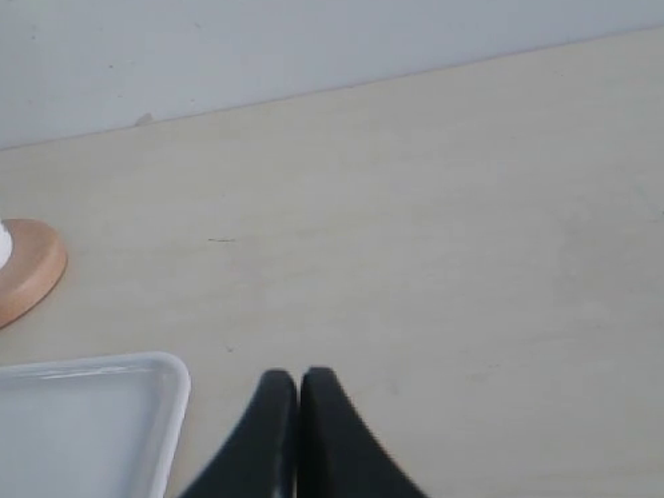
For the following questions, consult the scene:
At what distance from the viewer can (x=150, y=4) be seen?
61.6 centimetres

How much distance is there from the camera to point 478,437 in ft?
1.04

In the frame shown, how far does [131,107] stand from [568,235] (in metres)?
0.46

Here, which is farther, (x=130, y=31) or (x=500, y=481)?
(x=130, y=31)

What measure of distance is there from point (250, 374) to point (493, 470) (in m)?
0.14

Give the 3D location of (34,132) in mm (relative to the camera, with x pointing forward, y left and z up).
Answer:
(691, 317, 124)

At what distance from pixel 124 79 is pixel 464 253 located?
41.3cm

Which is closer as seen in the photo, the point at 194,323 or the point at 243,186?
the point at 194,323

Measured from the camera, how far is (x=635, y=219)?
0.43 metres

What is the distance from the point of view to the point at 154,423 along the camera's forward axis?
35.8 centimetres

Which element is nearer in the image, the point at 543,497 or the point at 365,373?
the point at 543,497

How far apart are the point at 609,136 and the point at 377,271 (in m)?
0.22

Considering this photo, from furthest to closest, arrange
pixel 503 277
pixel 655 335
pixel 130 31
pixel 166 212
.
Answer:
1. pixel 130 31
2. pixel 166 212
3. pixel 503 277
4. pixel 655 335

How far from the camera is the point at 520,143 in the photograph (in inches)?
20.75

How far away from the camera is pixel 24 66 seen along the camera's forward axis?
64.6 cm

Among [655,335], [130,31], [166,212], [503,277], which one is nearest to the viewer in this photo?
[655,335]

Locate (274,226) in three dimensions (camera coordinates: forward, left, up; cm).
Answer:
(49.5, 4.3, 1.7)

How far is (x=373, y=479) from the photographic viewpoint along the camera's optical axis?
81mm

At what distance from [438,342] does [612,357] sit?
87 millimetres

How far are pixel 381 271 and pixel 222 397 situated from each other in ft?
0.43

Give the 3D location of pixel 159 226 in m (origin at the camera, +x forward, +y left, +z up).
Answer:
(0.523, 0.139, 0.018)

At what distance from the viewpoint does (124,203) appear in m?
0.56

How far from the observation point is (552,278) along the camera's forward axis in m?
0.40
